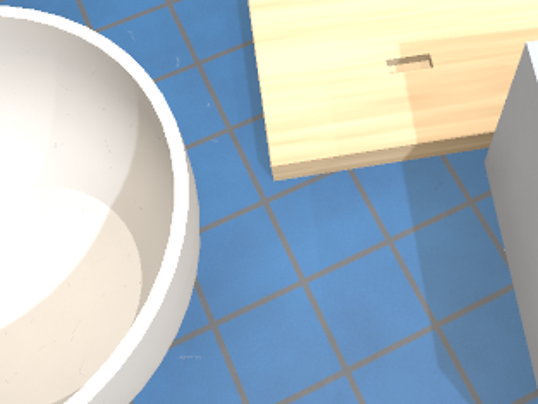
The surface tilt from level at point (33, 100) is 68°.
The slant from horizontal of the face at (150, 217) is 51°.
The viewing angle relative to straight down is 24°.
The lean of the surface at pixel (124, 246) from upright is 89°.
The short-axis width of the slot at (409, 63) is 7 millimetres.
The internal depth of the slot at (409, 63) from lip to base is 5 millimetres.
